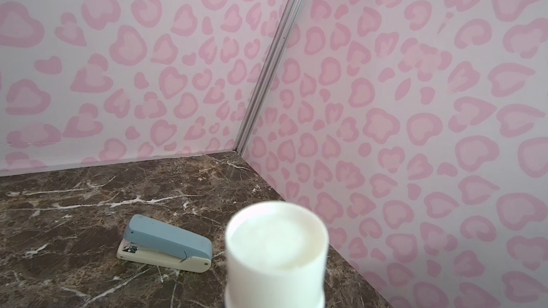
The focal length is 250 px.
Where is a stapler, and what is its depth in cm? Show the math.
Location: (156, 244)
Endpoints: (123, 235), (211, 253)
Size in the image = √((211 - 123)² + (253 - 235)²) = 90 px
Actual size ≈ 14.0 cm
Distance from the camera = focal length · actual size / size in the image = 250 · 14.0 / 90 = 38.9 cm
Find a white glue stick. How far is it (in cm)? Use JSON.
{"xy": [276, 238], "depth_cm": 5.7}
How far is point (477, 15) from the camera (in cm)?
49.9
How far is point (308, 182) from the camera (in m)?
0.77
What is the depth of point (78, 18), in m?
0.42
